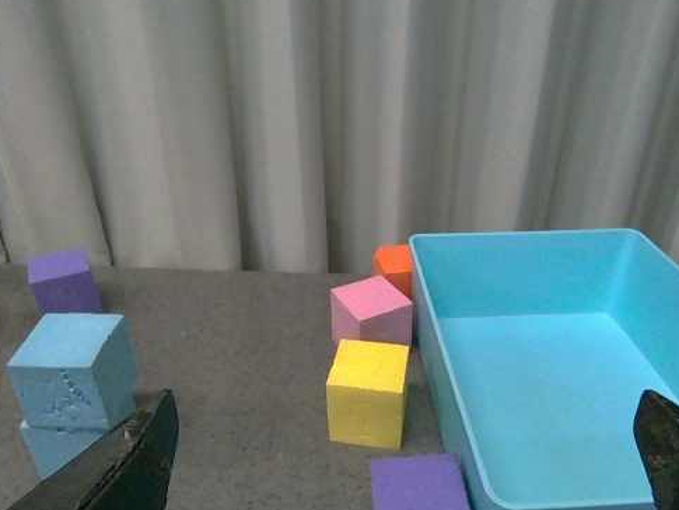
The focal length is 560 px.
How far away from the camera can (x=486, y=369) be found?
527 mm

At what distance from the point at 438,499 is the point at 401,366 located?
0.124 metres

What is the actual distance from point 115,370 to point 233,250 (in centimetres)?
32.8

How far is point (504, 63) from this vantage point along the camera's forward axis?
598mm

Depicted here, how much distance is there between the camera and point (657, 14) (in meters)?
0.549

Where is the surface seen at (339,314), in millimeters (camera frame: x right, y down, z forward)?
(0, 58, 542)

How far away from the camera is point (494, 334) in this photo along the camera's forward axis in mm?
578

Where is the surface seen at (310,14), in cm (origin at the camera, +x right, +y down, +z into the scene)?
(-3.0, -24.4, 57.7)

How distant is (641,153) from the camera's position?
623 millimetres

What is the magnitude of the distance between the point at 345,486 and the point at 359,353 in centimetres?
10.3

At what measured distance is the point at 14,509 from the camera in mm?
69

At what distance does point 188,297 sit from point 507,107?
422mm

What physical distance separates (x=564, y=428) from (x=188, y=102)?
49.5cm

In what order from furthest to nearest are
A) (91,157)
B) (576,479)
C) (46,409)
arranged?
(91,157)
(576,479)
(46,409)

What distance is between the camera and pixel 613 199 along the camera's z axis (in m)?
0.648

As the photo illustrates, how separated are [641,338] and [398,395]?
0.938 ft

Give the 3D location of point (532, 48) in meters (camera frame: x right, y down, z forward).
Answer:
(0.196, -0.210, 0.570)

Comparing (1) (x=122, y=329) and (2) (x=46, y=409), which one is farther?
(1) (x=122, y=329)

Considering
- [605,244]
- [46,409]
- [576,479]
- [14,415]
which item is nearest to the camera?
[46,409]

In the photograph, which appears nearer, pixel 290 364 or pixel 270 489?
pixel 270 489

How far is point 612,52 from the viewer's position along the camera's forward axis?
60.4 centimetres

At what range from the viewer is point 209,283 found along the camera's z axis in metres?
0.684

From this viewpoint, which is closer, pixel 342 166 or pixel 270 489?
pixel 270 489
